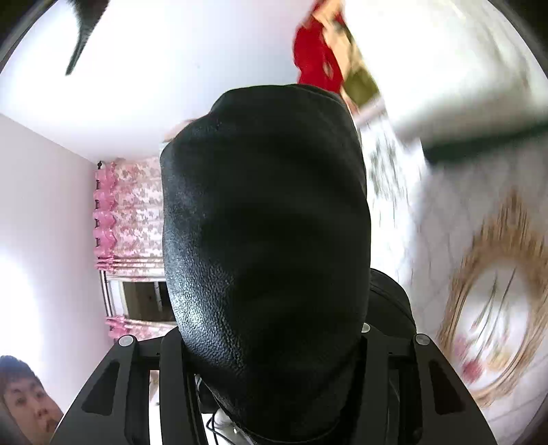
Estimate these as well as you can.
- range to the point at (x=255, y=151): 7 cm
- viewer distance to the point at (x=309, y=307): 7 cm
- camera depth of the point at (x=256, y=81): 111 cm
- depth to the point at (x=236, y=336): 6 cm
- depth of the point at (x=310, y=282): 7 cm
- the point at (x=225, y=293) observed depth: 7 cm
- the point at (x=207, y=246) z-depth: 7 cm
